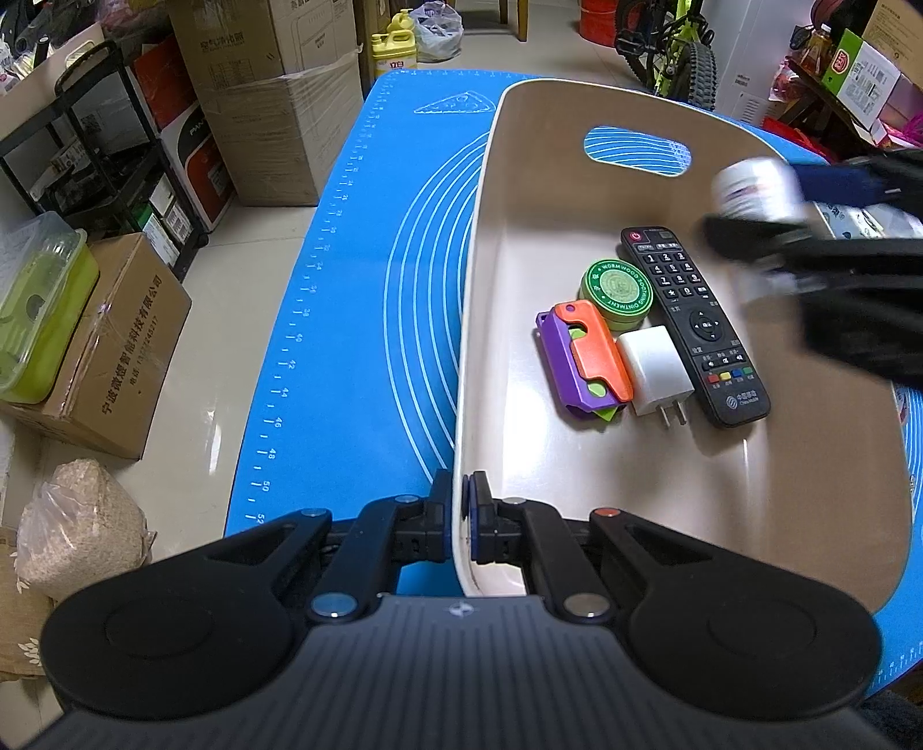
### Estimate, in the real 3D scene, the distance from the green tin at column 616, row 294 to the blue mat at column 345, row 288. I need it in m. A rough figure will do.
0.18 meters.

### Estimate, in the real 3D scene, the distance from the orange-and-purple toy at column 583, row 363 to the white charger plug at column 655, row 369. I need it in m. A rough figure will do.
0.04 meters.

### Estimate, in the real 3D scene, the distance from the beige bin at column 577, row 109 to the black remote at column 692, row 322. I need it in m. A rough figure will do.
0.16 meters.

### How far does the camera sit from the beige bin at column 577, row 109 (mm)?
230 millimeters.

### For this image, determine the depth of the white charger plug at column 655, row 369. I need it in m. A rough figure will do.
0.23 meters.

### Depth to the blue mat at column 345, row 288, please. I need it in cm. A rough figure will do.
28 centimeters.

